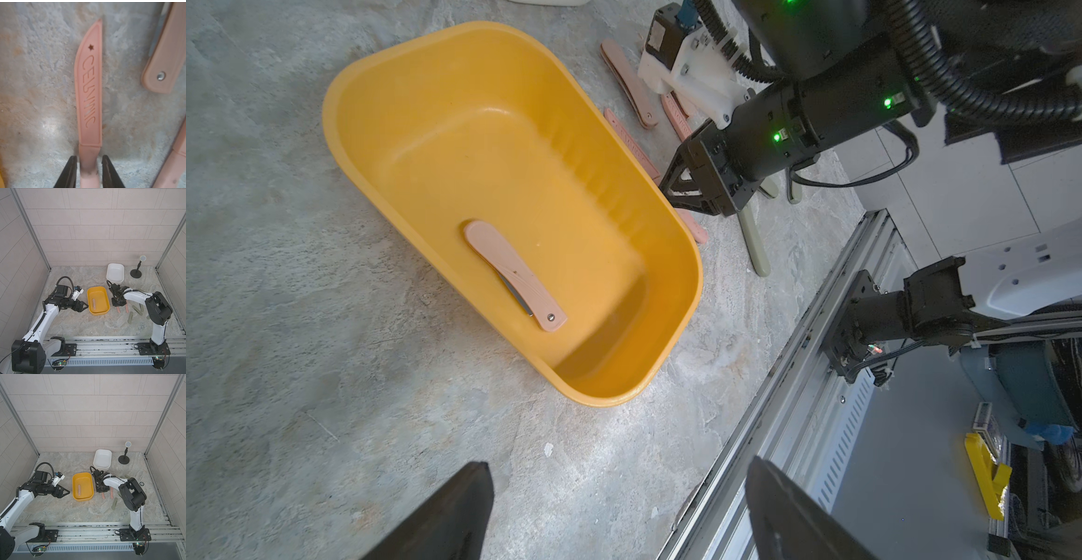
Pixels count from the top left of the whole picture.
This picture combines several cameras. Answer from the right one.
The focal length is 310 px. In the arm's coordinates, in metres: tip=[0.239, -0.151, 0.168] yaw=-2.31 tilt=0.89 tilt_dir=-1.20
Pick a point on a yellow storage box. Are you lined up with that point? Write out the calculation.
Yellow storage box: at (331, 96)
Spot straight below the gripper: (519, 428)
Offset right in the picture ≈ -0.121 m
Offset up in the picture ≈ 0.158 m
Picture right, in the arm's axes = (cos(yaw), sin(yaw)) = (cos(-2.31), sin(-2.31)) = (-0.674, -0.739)
Picture up, in the arm's axes = (-sin(yaw), cos(yaw)) = (0.739, -0.674)
Move = offset right · picture right + offset up · picture up = -0.121 · (-0.674, -0.739) + 0.158 · (0.739, -0.674) = (0.198, -0.017) m
Goal = tip + move = (0.239, -0.151) + (0.198, -0.017) = (0.437, -0.168) m
Distance to move = √(0.198² + (-0.017)²) = 0.199 m
Lined up (within 0.02 m)? 0.199 ≥ 0.02, so no
